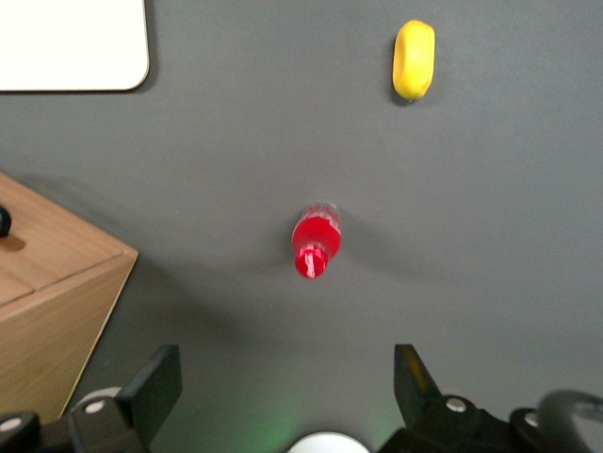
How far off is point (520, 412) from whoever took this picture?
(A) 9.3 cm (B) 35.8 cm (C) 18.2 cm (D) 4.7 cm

(A)

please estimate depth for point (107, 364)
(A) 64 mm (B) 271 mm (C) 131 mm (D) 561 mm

(D)

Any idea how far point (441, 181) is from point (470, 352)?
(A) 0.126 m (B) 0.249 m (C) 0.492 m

(B)

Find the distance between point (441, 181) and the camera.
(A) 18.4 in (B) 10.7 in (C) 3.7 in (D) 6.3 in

(A)

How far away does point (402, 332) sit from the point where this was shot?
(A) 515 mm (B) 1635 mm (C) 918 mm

(A)

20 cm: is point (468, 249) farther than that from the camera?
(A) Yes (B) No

(A)

